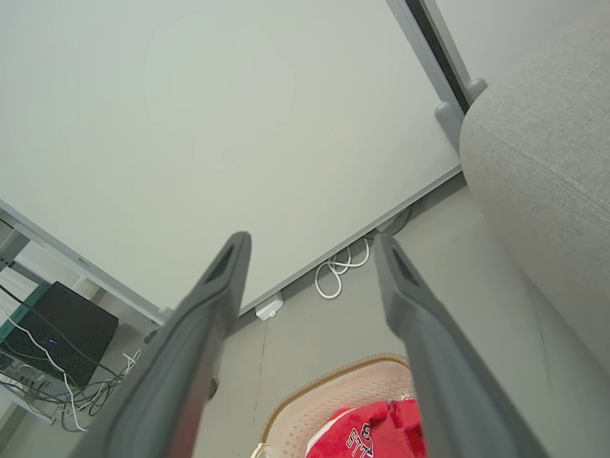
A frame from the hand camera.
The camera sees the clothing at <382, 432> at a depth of 399mm.
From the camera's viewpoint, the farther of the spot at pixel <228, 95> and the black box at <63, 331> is the black box at <63, 331>.
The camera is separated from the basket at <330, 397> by 508mm.
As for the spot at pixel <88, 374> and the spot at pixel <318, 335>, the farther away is the spot at pixel <88, 374>.
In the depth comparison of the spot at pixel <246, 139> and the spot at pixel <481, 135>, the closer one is the spot at pixel <481, 135>.
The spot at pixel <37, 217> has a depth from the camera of 783mm.
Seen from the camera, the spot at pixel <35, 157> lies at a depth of 700mm.
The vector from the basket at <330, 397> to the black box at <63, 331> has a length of 1923mm.
